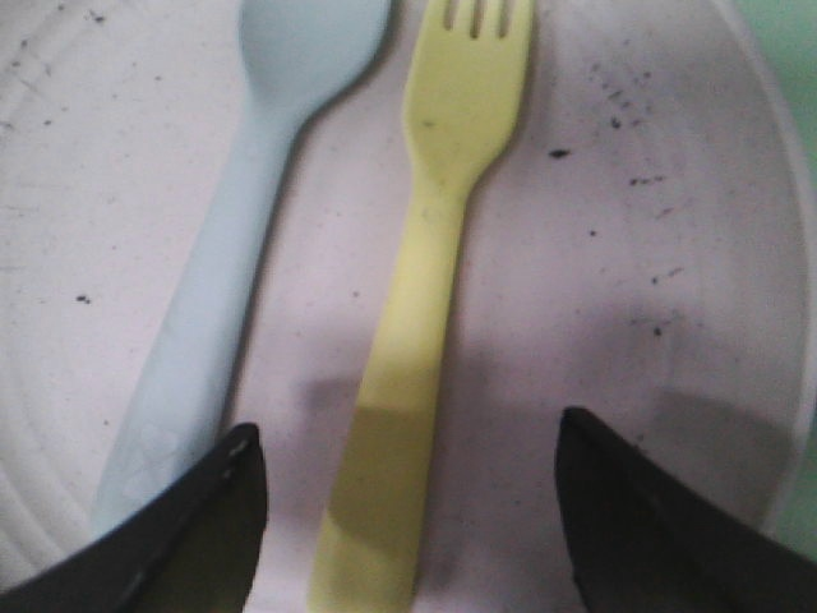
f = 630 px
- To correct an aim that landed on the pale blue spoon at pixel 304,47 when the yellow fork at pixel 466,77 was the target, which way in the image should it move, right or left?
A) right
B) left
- A)
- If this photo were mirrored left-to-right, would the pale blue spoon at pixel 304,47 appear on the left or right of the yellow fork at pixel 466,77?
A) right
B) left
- A)
